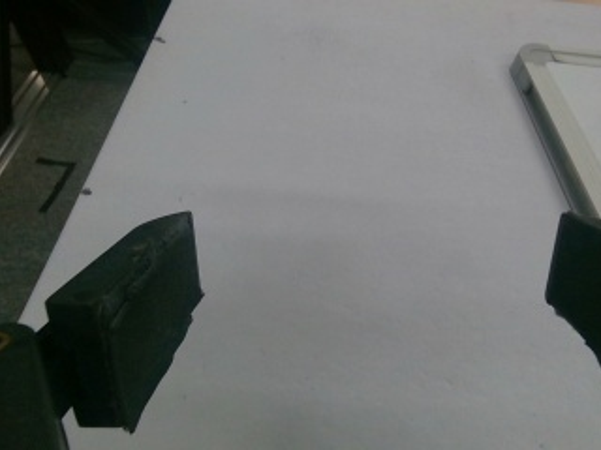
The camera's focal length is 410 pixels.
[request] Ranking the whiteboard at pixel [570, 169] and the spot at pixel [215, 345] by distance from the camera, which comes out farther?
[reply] whiteboard at pixel [570, 169]
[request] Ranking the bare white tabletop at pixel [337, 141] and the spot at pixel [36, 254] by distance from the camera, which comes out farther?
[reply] spot at pixel [36, 254]
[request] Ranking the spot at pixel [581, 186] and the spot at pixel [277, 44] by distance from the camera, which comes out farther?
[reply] spot at pixel [277, 44]
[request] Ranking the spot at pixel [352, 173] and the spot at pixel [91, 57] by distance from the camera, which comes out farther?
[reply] spot at pixel [91, 57]
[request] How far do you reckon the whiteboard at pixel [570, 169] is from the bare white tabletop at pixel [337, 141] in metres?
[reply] 0.123
